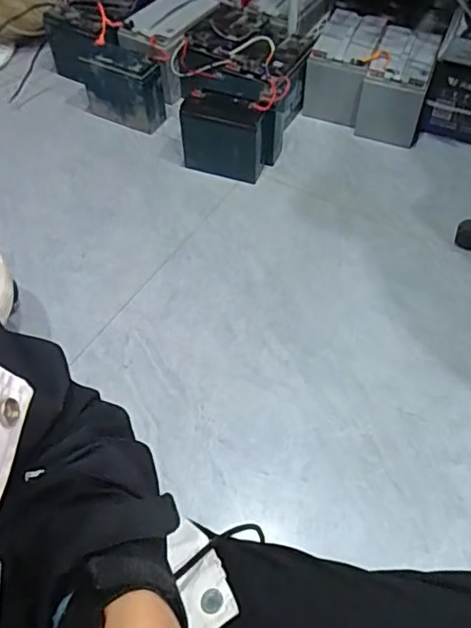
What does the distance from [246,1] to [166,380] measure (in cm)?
107.9

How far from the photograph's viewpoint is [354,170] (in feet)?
4.233

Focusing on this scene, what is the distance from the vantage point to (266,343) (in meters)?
1.005

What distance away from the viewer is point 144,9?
1428 millimetres

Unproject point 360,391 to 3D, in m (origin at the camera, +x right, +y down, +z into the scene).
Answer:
(0.220, 0.136, 0.952)

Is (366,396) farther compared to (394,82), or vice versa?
(394,82)

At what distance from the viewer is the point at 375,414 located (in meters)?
0.930

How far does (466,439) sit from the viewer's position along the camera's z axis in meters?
0.902

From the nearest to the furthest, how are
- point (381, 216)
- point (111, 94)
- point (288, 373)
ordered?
point (288, 373), point (381, 216), point (111, 94)

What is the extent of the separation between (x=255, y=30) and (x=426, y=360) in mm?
939

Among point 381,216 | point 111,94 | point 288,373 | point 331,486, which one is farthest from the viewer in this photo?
point 111,94

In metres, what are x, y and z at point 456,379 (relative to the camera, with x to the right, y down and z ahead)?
(0.398, 0.117, 0.967)

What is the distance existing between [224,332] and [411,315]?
0.364 meters

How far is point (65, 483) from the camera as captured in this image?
31.0cm

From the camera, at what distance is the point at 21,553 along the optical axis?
27.9cm

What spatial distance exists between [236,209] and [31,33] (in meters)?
0.823

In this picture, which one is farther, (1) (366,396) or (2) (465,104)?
(2) (465,104)

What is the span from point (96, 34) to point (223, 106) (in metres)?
0.443

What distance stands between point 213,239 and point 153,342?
26.2cm

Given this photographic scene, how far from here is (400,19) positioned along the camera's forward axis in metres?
1.465

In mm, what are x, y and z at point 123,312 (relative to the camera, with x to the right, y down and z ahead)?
(-206, -3, 1045)

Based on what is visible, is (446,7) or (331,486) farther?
(446,7)

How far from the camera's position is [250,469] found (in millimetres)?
894
